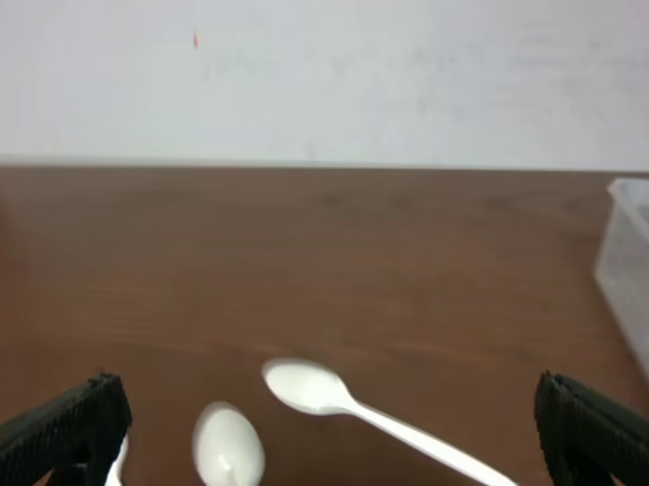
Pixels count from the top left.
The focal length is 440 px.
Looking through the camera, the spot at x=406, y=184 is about 57.0 cm away.
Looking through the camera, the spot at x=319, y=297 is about 38.0 cm away.
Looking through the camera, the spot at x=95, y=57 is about 55.7 cm away.
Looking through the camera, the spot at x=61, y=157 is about 63.7 cm away.
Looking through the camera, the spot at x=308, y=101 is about 57.0 cm away.
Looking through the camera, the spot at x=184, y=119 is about 59.4 cm away.
